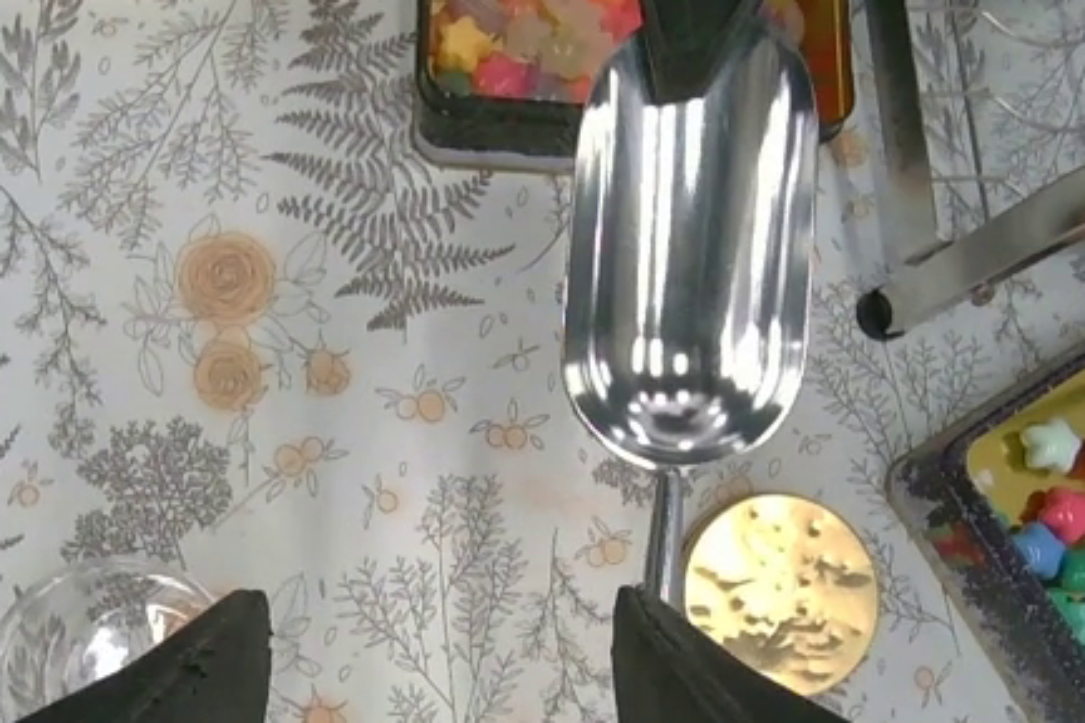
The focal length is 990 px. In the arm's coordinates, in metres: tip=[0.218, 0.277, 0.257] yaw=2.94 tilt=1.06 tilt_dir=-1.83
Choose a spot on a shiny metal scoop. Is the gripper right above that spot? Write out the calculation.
Shiny metal scoop: at (691, 192)
Spot straight below the gripper: (389, 648)
Error right in the image ≈ 0.065 m
Error up in the image ≈ 0.104 m
Image right, in the arm's axes = (cos(yaw), sin(yaw)) = (cos(2.94), sin(2.94)) = (-0.980, 0.200)
Image up, in the arm's axes = (-sin(yaw), cos(yaw)) = (-0.200, -0.980)
Move = error right × image right + error up × image up = 0.065 × (-0.980, 0.200) + 0.104 × (-0.200, -0.980) = (-0.085, -0.089) m
Goal = tip + move = (0.218, 0.277) + (-0.085, -0.089) = (0.133, 0.188) m
Length of the move = √((-0.085)² + (-0.089)²) = 0.123 m
Lined up (within 0.02 m)? 0.123 ≥ 0.02, so no
